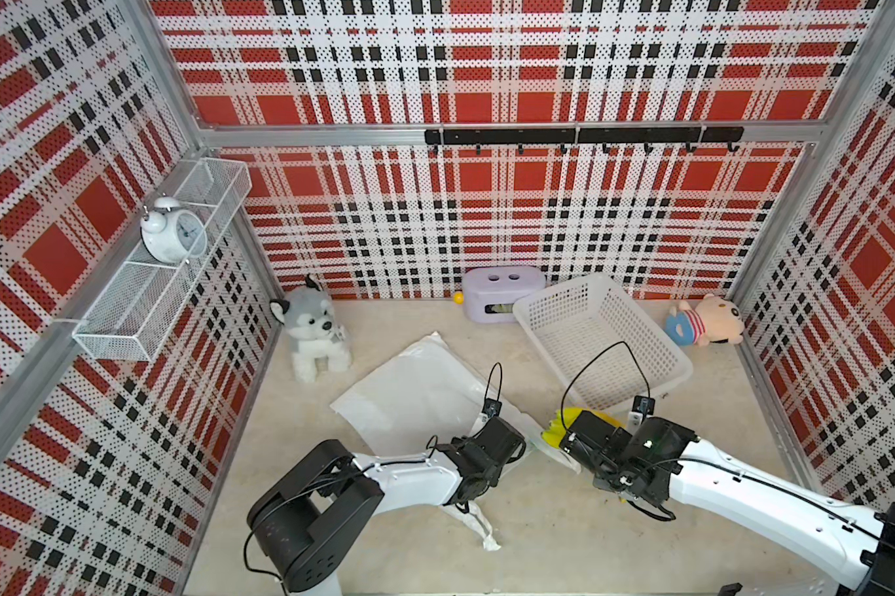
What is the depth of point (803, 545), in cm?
45.0
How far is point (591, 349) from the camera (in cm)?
113.2
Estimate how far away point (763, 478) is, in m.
0.486
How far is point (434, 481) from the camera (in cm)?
60.2
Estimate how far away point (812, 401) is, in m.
0.995
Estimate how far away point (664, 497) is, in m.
0.541
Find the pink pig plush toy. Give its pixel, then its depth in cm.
(712, 320), 110.5 cm
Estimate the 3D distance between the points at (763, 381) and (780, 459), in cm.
23.8
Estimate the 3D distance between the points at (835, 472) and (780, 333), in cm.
32.2
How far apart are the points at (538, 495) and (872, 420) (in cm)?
60.2
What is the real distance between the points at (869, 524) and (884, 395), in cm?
50.7
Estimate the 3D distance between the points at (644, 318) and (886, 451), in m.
0.481
